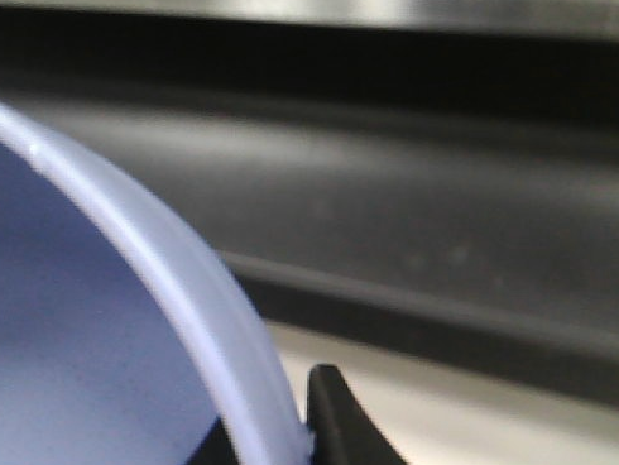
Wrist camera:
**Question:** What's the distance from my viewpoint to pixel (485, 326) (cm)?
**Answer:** 24.5 centimetres

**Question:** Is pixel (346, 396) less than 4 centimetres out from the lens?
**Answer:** no

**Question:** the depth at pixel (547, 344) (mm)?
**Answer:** 239 millimetres

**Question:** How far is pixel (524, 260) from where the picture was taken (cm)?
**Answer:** 28.2 centimetres

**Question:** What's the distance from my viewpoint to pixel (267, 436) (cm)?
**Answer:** 7.3 centimetres

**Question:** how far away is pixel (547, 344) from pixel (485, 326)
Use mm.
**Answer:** 23 millimetres

